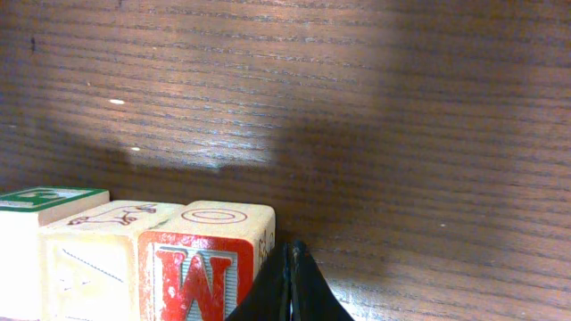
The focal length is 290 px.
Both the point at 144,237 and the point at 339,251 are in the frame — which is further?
the point at 339,251

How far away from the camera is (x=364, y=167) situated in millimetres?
93

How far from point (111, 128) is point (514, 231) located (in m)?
0.137

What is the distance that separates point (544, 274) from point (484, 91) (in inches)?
2.35

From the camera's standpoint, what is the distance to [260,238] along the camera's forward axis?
3.04 inches

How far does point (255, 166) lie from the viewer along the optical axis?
0.097 m

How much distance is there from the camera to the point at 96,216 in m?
0.089

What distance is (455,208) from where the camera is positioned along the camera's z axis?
0.090 metres

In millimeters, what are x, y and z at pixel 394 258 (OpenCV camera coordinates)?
(37, 32, 94)

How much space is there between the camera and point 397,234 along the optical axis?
0.093 meters

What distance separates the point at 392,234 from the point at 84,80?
0.390 ft

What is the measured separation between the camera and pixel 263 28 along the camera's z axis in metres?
0.093

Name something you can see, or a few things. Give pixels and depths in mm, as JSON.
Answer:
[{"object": "red-faced block", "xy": [198, 271], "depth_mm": 73}, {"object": "cream block", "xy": [90, 259], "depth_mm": 77}, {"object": "wooden table", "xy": [410, 134], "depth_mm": 90}, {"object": "green-topped block", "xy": [26, 226], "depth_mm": 79}]

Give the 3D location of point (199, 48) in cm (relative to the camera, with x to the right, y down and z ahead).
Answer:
(-2.8, -3.7, 9.6)

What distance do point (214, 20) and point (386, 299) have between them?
0.108 metres

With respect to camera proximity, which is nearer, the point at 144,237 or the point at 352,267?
the point at 144,237

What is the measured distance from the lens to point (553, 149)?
0.279ft
